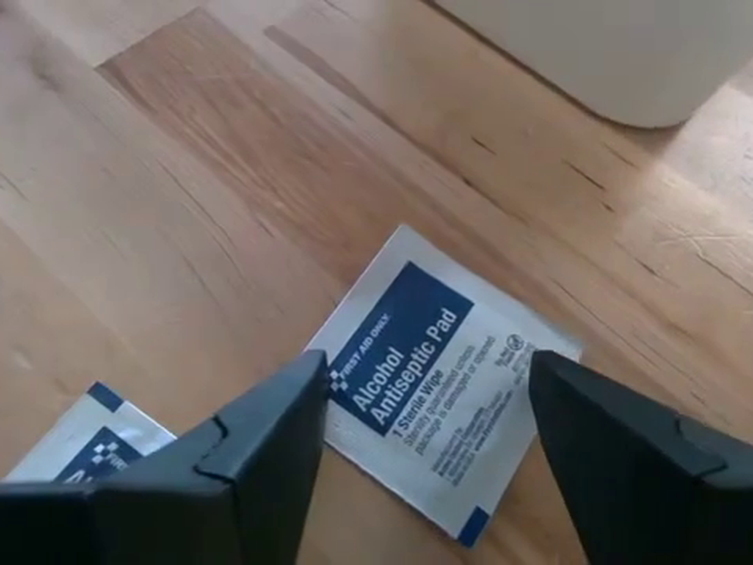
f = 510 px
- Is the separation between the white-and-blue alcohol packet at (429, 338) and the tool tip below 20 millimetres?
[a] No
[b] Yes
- b
